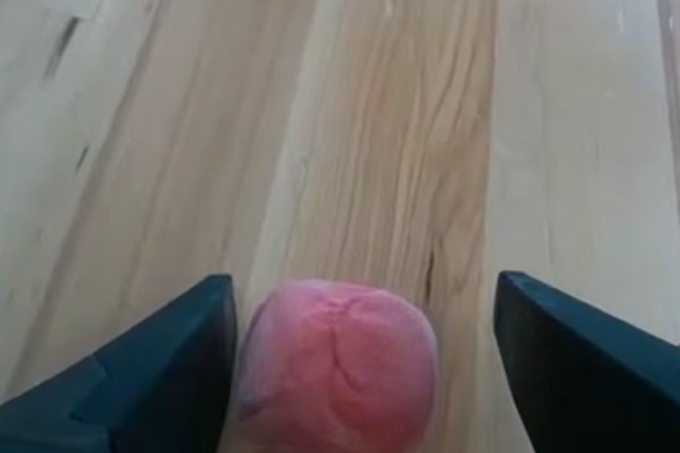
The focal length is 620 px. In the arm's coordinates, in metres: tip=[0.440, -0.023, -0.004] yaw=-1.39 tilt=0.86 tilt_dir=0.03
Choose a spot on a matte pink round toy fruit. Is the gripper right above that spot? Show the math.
Matte pink round toy fruit: at (339, 379)
Going straight down, the gripper lands at: (361, 303)
Gap right in the image ≈ -0.007 m
Gap up in the image ≈ -0.016 m
Image right, in the arm's axes = (cos(yaw), sin(yaw)) = (cos(-1.39), sin(-1.39)) = (0.180, -0.984)
Image up, in the arm's axes = (-sin(yaw), cos(yaw)) = (0.984, 0.180)
Move = gap right × image right + gap up × image up = -0.007 × (0.180, -0.984) + (-0.016) × (0.984, 0.180) = (-0.017, 0.004) m
Target = tip + move = (0.440, -0.023) + (-0.017, 0.004) = (0.423, -0.019) m
Length of the move = √((-0.017)² + 0.004²) = 0.017 m
Lined up (within 0.02 m)? 0.017 < 0.02, so yes
